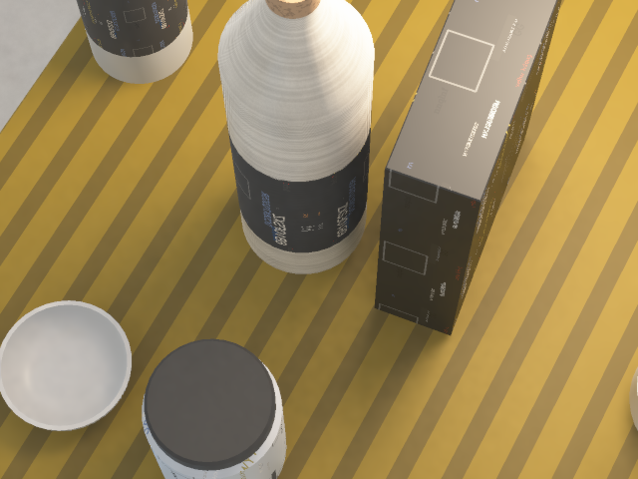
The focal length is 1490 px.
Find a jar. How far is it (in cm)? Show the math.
Location: (214, 414)
Edges: (142, 409), (282, 409)
Size in the image = 282 − 142 = 140 px
Actual size ≈ 8.5 cm
Depth = focal length × actual size ÷ size in the image = 1490 × 8.5 ÷ 140 = 90.5 cm
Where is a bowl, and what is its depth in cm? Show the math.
Location: (64, 365)
Edges: (65, 300), (65, 430)
Size in the image = 430 − 300 = 130 px
Actual size ≈ 8.9 cm
Depth = focal length × actual size ÷ size in the image = 1490 × 8.9 ÷ 130 = 102.0 cm
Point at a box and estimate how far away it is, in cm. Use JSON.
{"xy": [459, 155], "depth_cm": 81.8}
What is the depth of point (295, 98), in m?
0.811
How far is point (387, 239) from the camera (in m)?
0.905
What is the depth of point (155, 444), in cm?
89.2
